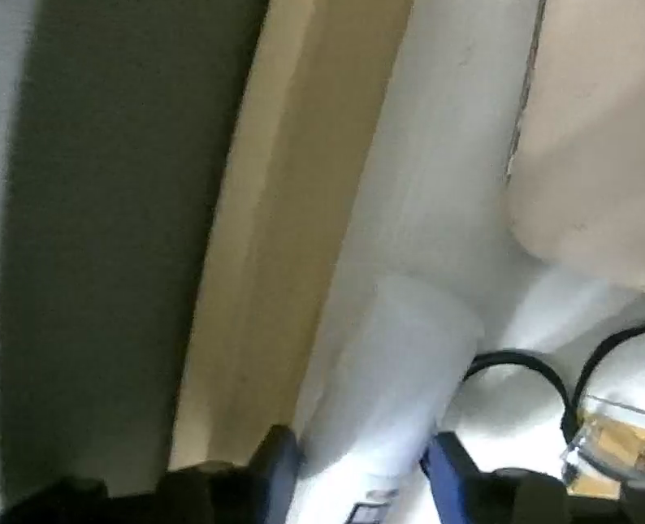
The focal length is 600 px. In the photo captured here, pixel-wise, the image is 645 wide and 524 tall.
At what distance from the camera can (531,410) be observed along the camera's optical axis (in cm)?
18.9

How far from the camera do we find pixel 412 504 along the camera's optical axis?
19.5cm

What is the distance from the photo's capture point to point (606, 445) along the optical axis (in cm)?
17.6

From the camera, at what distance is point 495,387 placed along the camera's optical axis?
193 millimetres

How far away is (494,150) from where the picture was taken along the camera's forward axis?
7.02 inches

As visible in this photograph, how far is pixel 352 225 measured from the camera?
19.5cm

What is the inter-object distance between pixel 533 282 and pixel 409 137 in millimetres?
60

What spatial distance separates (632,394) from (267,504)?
129mm

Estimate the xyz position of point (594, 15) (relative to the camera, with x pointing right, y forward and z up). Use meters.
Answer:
(0.079, 0.157, 0.075)

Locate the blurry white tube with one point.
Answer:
(388, 389)

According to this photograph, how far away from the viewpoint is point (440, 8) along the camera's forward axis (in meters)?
0.173

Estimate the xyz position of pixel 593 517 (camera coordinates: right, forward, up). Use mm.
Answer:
(41, 80, -39)

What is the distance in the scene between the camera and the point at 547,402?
0.186 m

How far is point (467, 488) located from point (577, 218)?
106 millimetres
